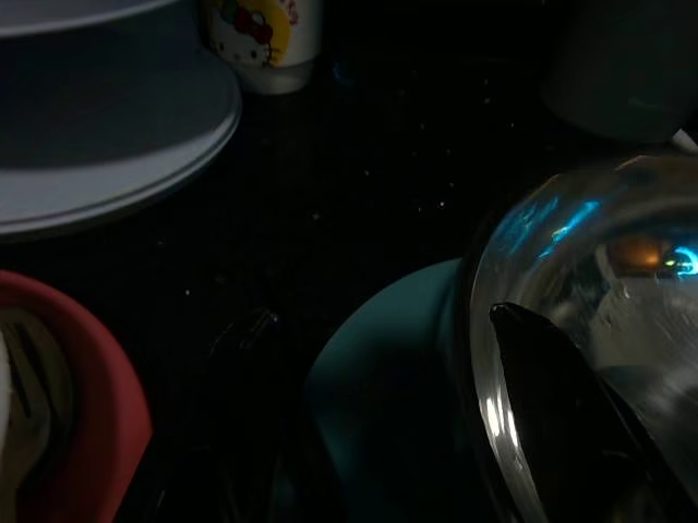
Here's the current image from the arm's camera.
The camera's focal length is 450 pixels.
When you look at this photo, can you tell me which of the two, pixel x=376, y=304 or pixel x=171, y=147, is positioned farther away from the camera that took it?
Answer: pixel x=171, y=147
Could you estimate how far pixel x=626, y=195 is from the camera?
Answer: 15.5 centimetres
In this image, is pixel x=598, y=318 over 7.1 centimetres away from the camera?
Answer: yes
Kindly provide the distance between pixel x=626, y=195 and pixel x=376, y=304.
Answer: 10.0 centimetres
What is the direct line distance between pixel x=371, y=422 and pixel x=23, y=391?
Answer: 11.5 centimetres
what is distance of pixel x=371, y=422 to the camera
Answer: 14.7 centimetres
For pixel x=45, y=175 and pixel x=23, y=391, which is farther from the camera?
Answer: pixel x=45, y=175
